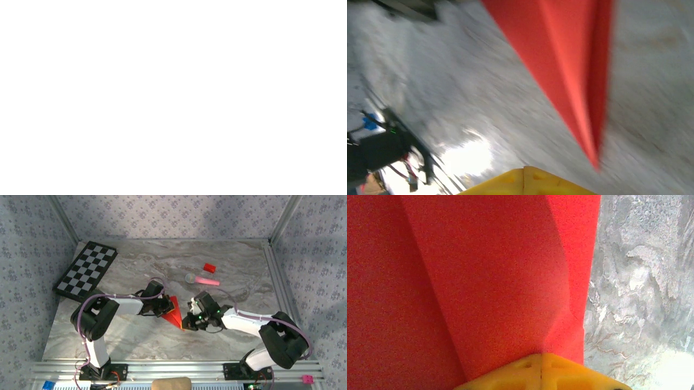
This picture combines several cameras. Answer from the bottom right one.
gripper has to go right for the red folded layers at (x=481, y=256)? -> No
